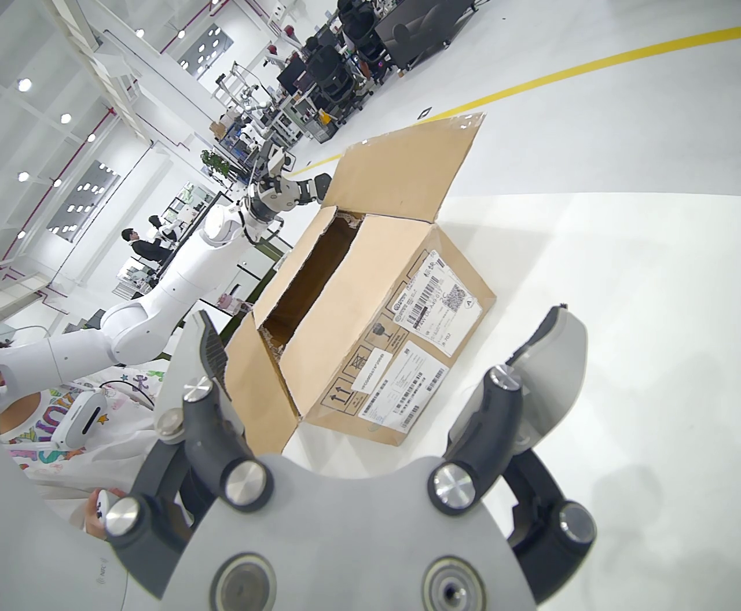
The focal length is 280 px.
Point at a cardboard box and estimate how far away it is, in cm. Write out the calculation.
Position in the image: (363, 319)
Endpoints: (303, 419), (474, 136)
Apparent size = √((474 − 303)² + (419 − 136)²) = 331 px
Physical size ≈ 32.1 cm
Distance from the camera = focal length × physical size ÷ apparent size = 280 × 32.1 ÷ 331 = 27.2 cm
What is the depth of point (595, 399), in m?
0.239
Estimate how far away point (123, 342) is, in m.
0.552
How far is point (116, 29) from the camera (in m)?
4.331
